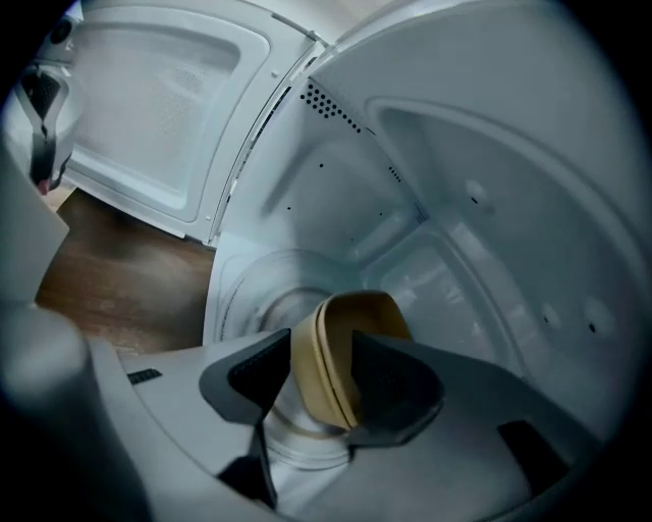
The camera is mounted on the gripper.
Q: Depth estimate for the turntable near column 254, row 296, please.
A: Around 5.7 in.
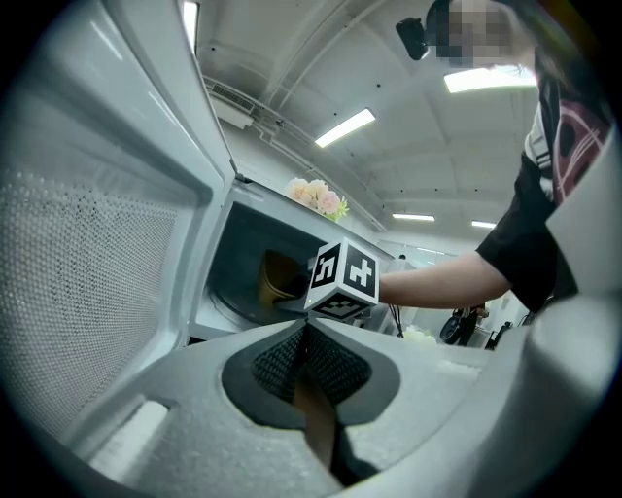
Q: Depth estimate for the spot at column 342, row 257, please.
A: Around 6.1 in.
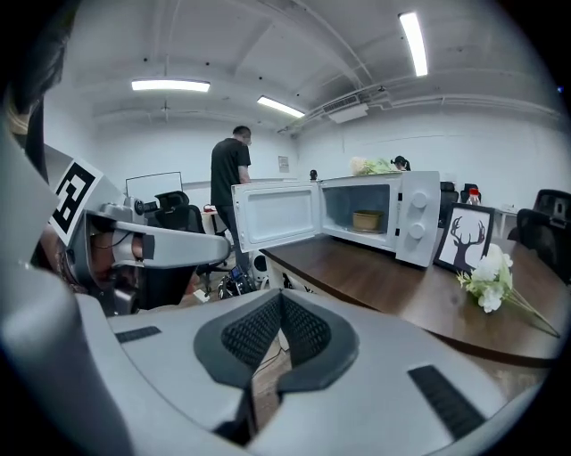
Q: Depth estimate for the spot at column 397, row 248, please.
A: Around 12.8 in.
